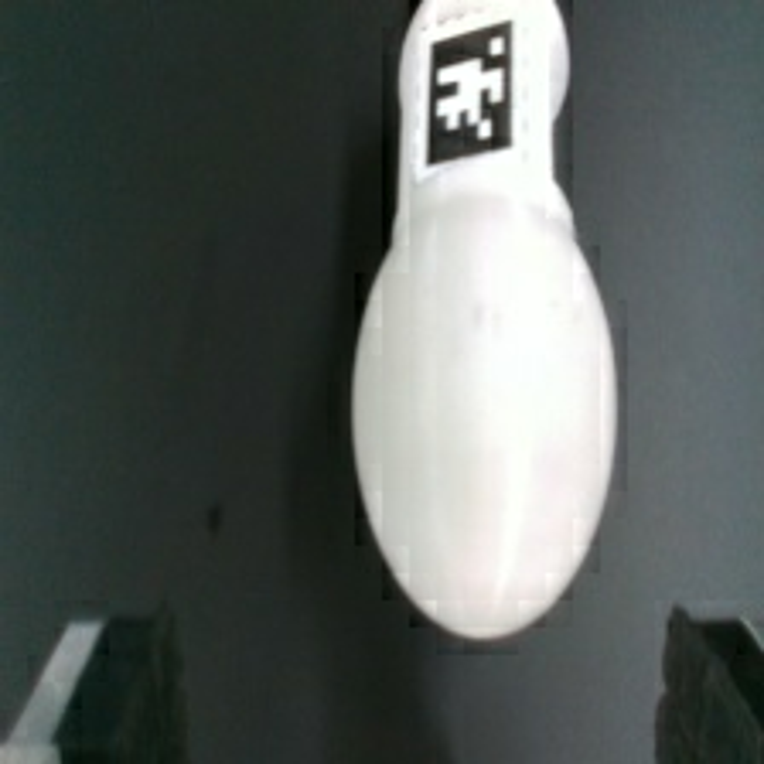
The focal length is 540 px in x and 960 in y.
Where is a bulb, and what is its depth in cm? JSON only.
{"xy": [489, 410], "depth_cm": 10.7}
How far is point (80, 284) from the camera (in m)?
0.16
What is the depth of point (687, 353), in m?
0.16
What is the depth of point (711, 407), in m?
0.16
